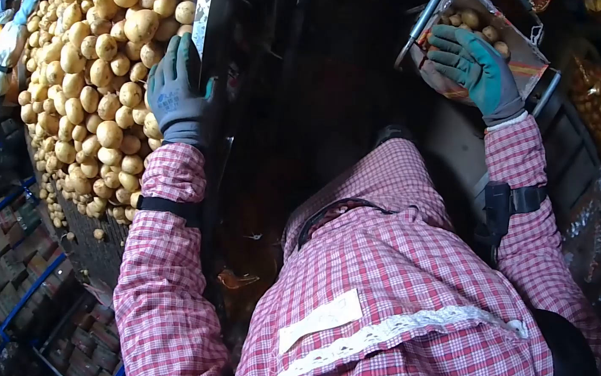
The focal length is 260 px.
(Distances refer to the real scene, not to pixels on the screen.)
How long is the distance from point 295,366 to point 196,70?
1.254 feet

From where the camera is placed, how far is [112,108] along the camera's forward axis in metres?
0.39

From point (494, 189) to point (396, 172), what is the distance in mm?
318

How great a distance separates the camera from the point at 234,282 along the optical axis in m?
1.02

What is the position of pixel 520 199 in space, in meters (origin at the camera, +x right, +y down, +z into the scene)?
(0.296, 0.018, 0.259)

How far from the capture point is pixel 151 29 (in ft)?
0.98

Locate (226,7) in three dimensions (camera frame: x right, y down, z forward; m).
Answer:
(-0.120, -0.295, 0.341)

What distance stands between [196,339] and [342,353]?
0.15m

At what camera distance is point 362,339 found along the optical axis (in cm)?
12.6

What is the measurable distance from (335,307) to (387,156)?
54.1 cm

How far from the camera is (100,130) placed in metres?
0.38

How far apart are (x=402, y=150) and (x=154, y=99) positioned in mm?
561

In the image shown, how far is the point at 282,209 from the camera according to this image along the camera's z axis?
43.74 inches

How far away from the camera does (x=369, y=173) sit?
0.64 metres

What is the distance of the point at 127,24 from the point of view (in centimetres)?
28.6

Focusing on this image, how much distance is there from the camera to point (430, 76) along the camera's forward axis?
0.54 meters

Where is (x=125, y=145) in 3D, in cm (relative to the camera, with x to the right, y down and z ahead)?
(-34.9, -8.2, 43.4)
